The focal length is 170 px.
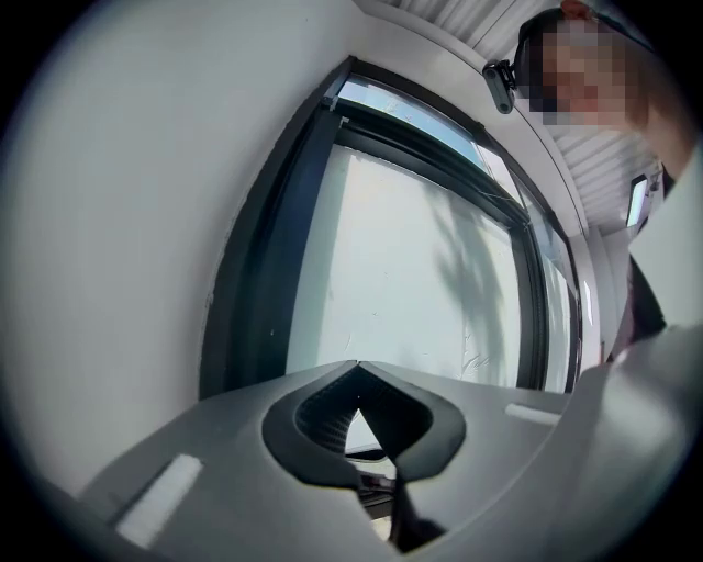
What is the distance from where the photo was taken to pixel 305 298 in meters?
0.271

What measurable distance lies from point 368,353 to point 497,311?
0.458 metres

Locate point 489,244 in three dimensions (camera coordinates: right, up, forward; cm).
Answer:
(48.2, 12.4, 48.7)

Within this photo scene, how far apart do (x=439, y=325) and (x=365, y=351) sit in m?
0.187

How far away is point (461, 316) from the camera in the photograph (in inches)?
14.60

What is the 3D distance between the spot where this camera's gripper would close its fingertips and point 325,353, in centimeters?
17.5

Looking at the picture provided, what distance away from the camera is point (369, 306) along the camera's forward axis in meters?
0.302

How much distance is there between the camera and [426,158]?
13.98 inches

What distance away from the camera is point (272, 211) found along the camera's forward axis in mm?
215

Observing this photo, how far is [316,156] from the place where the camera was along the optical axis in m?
0.242

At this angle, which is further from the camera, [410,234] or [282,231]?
[410,234]

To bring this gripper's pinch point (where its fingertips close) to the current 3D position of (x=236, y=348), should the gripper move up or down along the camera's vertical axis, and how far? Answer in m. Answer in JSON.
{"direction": "down", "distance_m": 0.022}

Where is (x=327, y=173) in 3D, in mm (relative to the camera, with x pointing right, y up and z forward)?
(-59, 241, 340)

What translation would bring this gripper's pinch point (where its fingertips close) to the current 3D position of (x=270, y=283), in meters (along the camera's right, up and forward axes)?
(-0.103, 0.048, 0.069)

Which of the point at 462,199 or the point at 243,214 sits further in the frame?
the point at 462,199

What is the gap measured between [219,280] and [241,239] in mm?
53

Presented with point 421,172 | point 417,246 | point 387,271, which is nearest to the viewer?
point 387,271

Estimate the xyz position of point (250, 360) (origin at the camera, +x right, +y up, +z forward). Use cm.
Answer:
(-11.1, -8.8, 15.2)

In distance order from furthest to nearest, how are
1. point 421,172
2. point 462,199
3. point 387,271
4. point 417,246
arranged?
point 462,199
point 421,172
point 417,246
point 387,271

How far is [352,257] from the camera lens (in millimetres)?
313

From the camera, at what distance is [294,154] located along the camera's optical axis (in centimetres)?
24.4

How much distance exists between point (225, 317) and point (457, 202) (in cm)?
64.9

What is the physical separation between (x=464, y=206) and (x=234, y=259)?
640mm

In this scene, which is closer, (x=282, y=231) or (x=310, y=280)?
(x=282, y=231)

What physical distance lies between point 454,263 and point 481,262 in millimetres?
146

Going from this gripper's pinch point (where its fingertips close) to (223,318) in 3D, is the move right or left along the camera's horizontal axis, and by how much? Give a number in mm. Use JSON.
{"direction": "left", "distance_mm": 147}

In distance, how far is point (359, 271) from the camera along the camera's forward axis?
31.1cm
